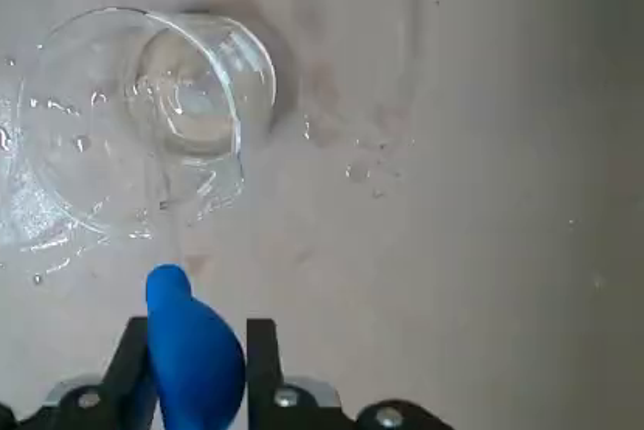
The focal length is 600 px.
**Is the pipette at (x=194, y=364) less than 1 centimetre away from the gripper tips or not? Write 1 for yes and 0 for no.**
0

